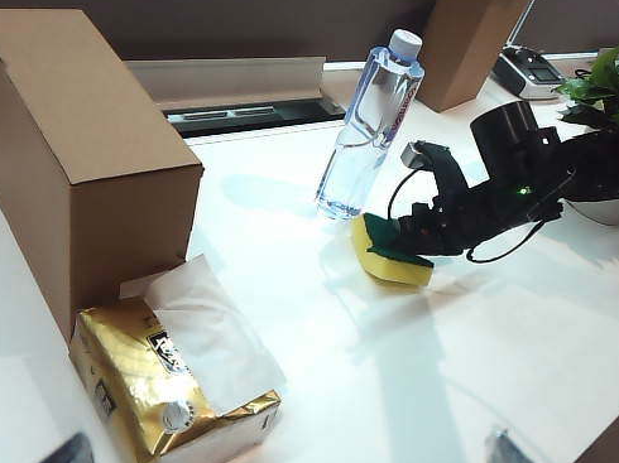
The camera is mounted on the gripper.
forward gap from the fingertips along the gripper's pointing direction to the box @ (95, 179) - 26.8 cm.
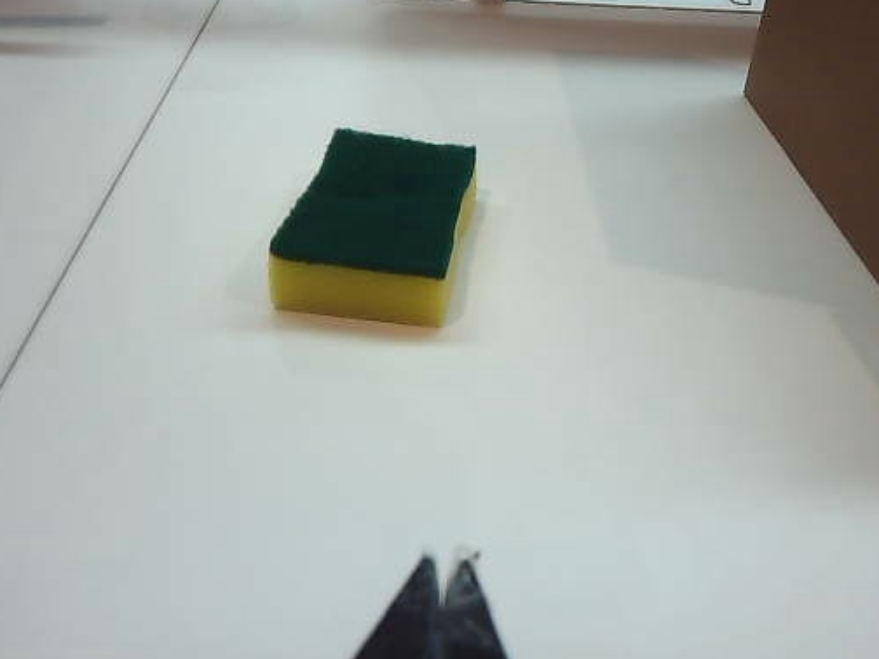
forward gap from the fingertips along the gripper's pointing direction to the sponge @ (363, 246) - 21.5 cm.
